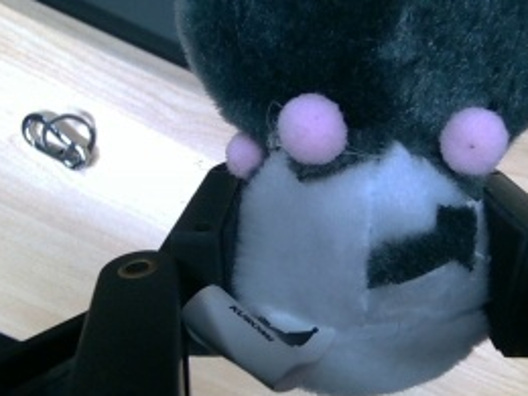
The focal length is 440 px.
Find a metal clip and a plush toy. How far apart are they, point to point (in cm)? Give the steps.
Metal clip: pixel (61, 135), depth ≈ 28.2 cm
Plush toy: pixel (378, 43), depth ≈ 6.3 cm
Gap in the image plane ≈ 17.2 cm
Depth gap = 28.2 − 6.3 = 21.9 cm
Distance = √(gap in the image plane² + depth gap²) = √(17.2² + 21.9²) = 27.8 cm
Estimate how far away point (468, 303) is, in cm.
7.9
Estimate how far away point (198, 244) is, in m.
0.07
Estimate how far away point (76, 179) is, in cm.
29.4
